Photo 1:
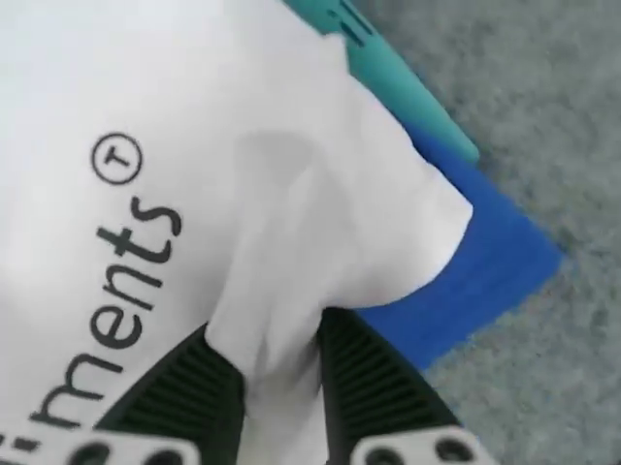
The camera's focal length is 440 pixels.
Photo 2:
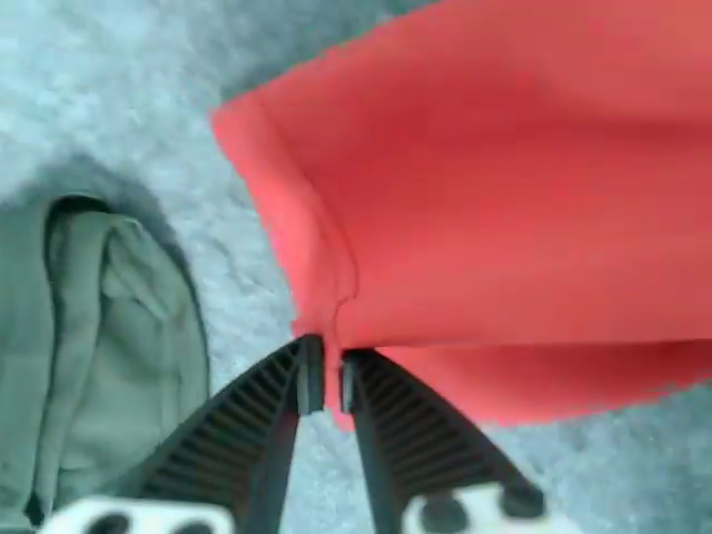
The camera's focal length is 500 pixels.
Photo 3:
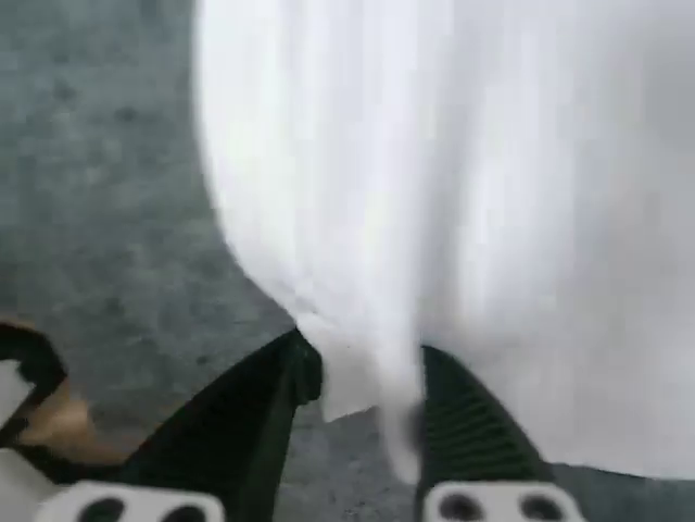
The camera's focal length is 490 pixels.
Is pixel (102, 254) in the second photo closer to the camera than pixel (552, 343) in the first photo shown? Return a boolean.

true

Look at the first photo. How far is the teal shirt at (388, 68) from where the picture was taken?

17.0 centimeters

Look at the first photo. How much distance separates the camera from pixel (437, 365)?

19.4 centimeters

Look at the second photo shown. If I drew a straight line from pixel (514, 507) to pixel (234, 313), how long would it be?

13.5 centimeters

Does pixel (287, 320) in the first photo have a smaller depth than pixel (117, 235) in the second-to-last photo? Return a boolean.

true

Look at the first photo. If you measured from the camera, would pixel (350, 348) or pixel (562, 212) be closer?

pixel (350, 348)

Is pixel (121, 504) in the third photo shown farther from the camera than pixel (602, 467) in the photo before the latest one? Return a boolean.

false

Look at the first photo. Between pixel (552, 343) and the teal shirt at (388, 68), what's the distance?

14.2 centimeters

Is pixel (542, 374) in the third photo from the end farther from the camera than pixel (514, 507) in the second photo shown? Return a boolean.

true

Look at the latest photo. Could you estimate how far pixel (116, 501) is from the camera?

7.2 centimeters

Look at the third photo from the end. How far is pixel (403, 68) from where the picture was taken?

17.2 centimeters

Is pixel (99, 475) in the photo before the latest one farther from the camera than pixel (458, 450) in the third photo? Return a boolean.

true

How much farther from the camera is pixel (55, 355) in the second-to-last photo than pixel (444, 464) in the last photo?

9.0 centimeters

